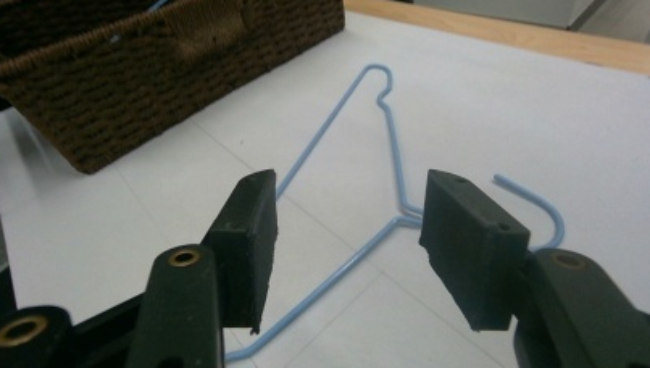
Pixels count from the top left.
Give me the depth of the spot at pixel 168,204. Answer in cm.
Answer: 30.1 centimetres
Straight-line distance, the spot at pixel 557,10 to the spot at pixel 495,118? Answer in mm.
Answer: 1565 millimetres
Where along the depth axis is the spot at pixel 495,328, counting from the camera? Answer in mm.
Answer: 78 millimetres
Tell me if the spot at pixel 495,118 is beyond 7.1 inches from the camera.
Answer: yes
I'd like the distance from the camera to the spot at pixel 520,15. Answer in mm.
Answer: 1570 millimetres
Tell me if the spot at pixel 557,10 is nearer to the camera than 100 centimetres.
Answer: no
